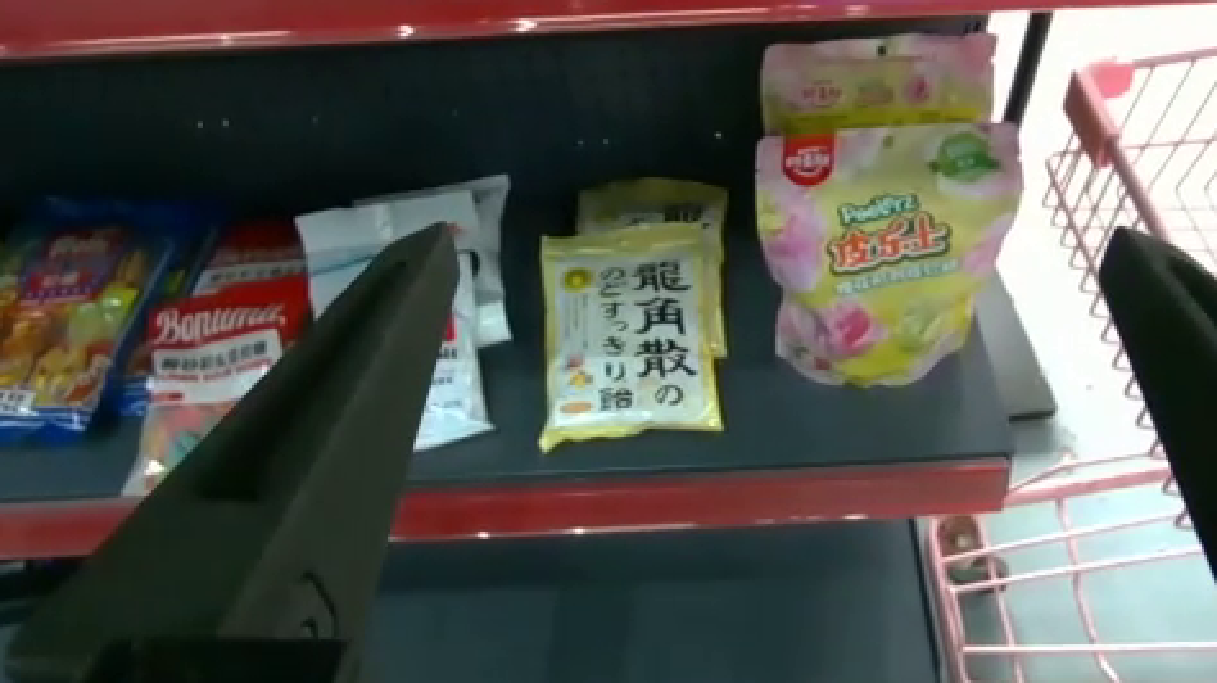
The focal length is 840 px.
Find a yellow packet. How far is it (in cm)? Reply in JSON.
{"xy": [625, 278], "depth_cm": 67.3}
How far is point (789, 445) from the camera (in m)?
0.618
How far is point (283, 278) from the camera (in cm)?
68.5
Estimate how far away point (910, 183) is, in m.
0.541
